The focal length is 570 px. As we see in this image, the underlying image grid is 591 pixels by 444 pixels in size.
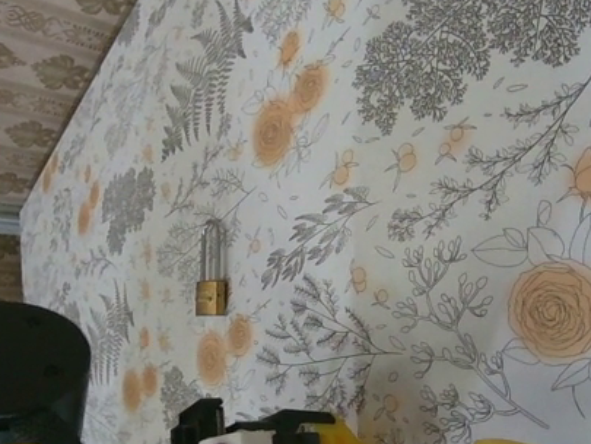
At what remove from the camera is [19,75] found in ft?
2.325

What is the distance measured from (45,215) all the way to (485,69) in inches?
26.94

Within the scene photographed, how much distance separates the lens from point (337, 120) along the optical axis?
343 mm

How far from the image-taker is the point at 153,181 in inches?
20.71

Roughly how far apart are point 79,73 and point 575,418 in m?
0.694

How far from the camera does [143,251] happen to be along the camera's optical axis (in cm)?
52.9

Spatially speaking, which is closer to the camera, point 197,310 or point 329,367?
point 329,367

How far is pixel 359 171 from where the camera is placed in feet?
1.068

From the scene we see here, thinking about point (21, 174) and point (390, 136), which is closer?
point (390, 136)

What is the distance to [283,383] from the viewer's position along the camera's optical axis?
13.99 inches

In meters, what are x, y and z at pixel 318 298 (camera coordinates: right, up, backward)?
(0.013, -0.046, -0.340)

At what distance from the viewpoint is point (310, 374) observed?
33.8 cm

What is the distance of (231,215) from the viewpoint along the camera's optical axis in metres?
0.421

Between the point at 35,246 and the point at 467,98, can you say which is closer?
the point at 467,98

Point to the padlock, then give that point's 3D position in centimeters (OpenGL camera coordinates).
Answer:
(213,285), at (-6.0, -4.6, -41.0)

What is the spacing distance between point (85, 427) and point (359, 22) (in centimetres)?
51.1

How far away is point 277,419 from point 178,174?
0.943ft

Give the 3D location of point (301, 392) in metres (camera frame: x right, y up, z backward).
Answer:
(0.003, -0.103, -0.342)
